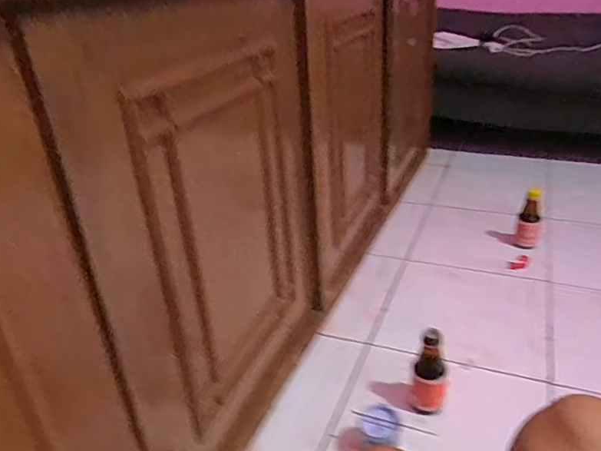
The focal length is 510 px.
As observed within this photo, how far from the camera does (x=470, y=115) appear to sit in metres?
1.547

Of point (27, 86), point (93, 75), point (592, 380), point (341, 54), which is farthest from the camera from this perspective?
point (341, 54)

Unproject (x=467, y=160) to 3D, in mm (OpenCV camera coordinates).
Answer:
(582, -224, 1739)

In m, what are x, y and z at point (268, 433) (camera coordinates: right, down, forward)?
(-0.047, 0.306, 0.751)

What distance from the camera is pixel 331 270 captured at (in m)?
0.973

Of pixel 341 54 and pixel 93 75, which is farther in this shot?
pixel 341 54

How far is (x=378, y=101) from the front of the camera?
1268 millimetres

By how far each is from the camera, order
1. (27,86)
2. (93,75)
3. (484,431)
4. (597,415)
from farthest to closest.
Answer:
1. (484,431)
2. (597,415)
3. (93,75)
4. (27,86)

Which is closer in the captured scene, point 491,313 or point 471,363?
point 471,363

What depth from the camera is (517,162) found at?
164.9 centimetres

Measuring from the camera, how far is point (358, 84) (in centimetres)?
122.7

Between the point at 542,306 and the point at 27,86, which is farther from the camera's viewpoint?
the point at 542,306

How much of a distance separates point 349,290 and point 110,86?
0.716 m

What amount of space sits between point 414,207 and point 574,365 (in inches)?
25.22

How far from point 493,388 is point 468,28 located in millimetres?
1451

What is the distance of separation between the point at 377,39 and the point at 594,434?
91.5 centimetres

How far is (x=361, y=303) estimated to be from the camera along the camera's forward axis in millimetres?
1011

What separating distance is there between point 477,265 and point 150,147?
83.5cm

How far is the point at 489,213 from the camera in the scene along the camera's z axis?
1.346 meters

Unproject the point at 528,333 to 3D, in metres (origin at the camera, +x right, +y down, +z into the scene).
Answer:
(0.413, 0.195, 0.898)

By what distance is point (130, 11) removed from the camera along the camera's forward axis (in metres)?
0.428

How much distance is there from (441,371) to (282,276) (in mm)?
285

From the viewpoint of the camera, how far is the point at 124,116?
0.440 meters
